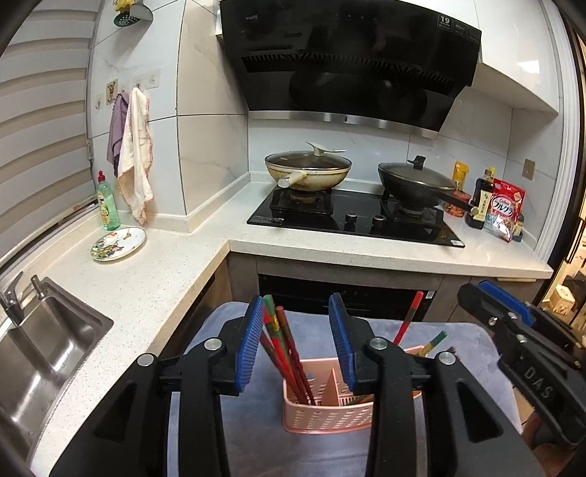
**quick q: the perforated pink holder at x=325, y=419 under 49 cm from the cam?**
yes

**How far away does the surface at x=374, y=150 sit from the point where this was shot? Tell me briefly.**
101.6 cm.

**Depth of the surface at x=122, y=130 from the viewer? Tell me briefly.**
Maybe 50.6 cm.

**Tell me how far it is between the perforated pink holder at x=325, y=419 and the surface at x=122, y=130. Tell me briefly.**
About 83.4 cm, straight-line.

**ok so the surface at x=243, y=334 and the surface at x=382, y=208, which one is further away from the camera in this shot
Answer in a sentence.**
The surface at x=382, y=208 is further away.

